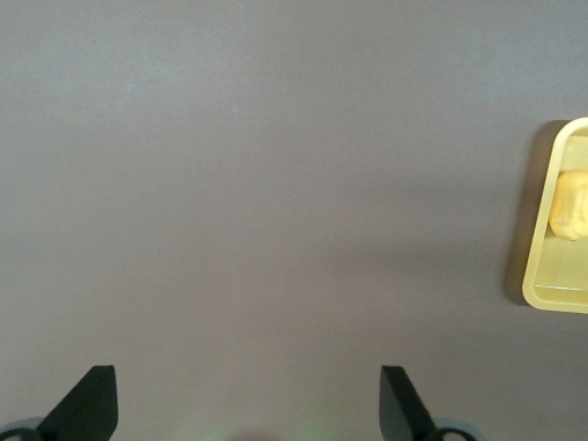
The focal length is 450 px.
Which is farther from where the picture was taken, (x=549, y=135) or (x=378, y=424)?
(x=378, y=424)

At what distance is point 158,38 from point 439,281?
506 mm

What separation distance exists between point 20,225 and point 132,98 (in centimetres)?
25.4

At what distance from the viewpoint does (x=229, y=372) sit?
2.226 feet

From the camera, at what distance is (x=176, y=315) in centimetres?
66.1

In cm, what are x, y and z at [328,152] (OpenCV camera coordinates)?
(4.6, -9.1, 60.8)

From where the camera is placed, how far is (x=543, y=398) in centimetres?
67.6

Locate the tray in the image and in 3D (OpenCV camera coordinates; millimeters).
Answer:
(586, 296), at (413, 107, 643)

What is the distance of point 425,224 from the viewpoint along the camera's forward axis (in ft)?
2.052

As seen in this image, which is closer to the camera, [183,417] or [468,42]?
[468,42]

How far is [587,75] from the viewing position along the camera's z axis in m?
0.581

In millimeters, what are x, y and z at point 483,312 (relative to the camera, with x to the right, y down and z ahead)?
(272, 132, 650)

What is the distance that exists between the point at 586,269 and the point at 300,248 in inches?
15.84

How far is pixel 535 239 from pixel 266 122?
396 mm

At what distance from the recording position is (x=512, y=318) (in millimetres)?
651

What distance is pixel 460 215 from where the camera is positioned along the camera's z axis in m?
0.622

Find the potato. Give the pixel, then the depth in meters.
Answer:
(578, 204), 0.585 meters

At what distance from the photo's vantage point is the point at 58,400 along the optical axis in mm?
695
